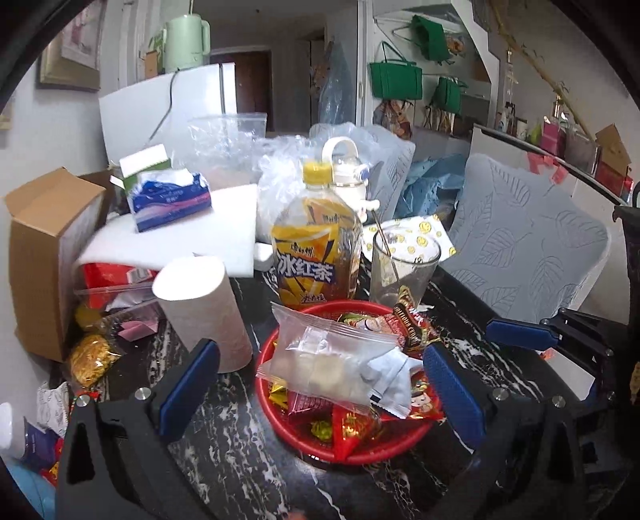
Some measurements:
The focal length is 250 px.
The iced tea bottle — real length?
156 mm
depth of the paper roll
199 mm
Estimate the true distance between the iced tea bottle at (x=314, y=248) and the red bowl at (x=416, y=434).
200 mm
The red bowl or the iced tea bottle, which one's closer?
the red bowl
